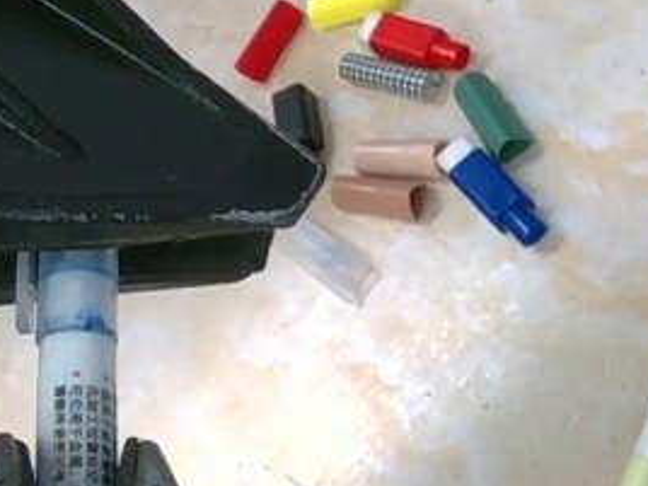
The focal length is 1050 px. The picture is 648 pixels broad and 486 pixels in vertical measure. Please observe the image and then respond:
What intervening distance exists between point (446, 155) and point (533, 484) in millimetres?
104

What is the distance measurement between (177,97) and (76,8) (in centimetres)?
2.0

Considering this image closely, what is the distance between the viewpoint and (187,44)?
429 millimetres

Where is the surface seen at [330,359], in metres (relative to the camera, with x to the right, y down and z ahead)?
(0.001, 0.039, 0.350)

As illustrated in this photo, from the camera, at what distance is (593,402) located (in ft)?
1.01

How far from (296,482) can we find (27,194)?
0.22 meters

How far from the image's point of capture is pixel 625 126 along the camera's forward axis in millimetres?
331

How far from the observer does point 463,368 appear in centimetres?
32.8

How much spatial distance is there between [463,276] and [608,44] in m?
0.08

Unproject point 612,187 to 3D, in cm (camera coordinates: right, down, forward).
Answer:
(8.1, -1.5, 32.7)

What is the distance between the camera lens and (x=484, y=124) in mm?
342

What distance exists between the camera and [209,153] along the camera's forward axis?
150mm

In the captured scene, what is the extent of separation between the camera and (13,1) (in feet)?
0.49

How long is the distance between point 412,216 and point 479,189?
0.03 meters

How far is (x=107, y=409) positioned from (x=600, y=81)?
245 millimetres

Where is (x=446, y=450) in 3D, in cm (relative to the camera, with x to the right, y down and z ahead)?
(3.5, 6.3, 32.1)

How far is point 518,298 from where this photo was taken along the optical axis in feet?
1.07

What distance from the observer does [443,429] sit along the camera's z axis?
0.32 metres
